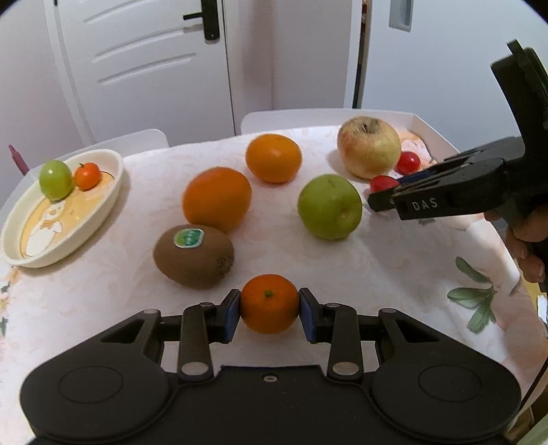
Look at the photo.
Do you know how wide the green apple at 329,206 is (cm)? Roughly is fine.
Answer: 5
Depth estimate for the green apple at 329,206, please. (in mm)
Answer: 188
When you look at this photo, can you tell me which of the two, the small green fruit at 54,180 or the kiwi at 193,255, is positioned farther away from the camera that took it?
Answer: small green fruit
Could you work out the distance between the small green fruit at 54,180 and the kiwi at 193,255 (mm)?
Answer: 257
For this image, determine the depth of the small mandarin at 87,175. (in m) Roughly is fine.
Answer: 0.26
